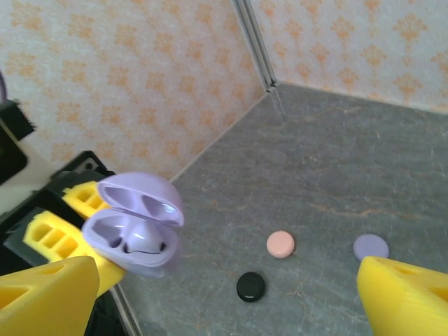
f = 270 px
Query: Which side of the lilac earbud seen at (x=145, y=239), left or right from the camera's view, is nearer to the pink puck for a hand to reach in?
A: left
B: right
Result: B
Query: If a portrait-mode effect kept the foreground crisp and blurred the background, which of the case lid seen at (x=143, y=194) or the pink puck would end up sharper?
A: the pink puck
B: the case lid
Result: B
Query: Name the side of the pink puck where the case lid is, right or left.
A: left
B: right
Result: A
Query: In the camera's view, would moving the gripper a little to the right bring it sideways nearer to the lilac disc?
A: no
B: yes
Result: B
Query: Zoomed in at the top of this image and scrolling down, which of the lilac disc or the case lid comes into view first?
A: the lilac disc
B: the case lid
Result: B
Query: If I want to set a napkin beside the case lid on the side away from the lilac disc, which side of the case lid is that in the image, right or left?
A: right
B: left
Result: B
